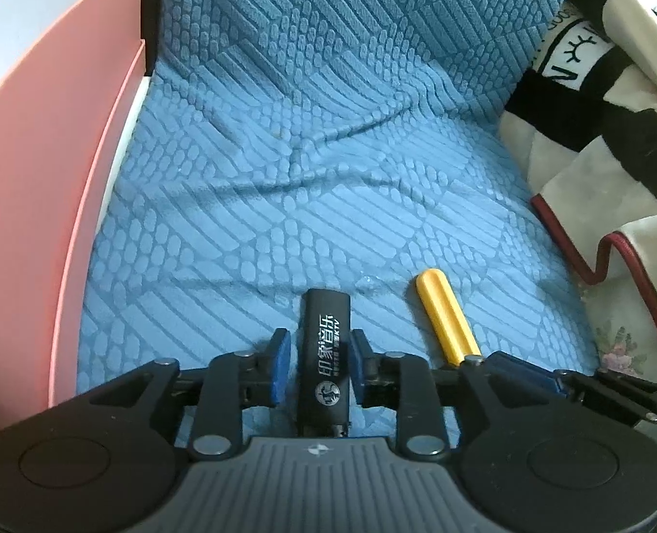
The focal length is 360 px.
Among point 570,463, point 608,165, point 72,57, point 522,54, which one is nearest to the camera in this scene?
point 570,463

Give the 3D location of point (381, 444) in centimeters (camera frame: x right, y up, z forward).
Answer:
(1.0, -3.4, 6.3)

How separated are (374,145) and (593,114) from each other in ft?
0.687

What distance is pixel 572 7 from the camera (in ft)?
0.886

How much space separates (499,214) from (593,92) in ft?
0.520

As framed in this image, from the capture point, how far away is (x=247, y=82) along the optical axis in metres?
0.280

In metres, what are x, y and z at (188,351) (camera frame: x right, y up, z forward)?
(-0.067, -0.042, 0.164)

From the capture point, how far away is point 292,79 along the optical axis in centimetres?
28.5

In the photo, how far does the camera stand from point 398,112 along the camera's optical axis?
312 millimetres

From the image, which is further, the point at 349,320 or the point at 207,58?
the point at 207,58

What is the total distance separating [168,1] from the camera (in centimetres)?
21.3

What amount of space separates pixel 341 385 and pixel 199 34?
0.935ft

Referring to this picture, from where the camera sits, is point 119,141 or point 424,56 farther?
point 424,56

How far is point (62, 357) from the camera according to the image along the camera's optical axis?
123 mm

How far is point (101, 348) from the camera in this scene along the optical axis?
0.150m

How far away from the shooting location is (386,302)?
208mm

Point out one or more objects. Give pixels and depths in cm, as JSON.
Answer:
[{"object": "screwdriver", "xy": [447, 322], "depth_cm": 19.9}, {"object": "flat black lighter-like bar", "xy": [327, 361], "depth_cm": 15.8}, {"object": "blue textured cover", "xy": [321, 168], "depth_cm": 25.2}, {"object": "pink box", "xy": [31, 192], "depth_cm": 10.0}]
